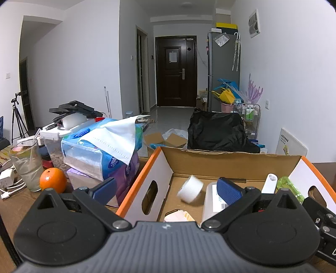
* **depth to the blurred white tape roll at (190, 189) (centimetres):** 25.6
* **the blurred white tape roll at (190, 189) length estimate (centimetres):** 4.6
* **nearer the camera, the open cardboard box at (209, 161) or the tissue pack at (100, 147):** tissue pack
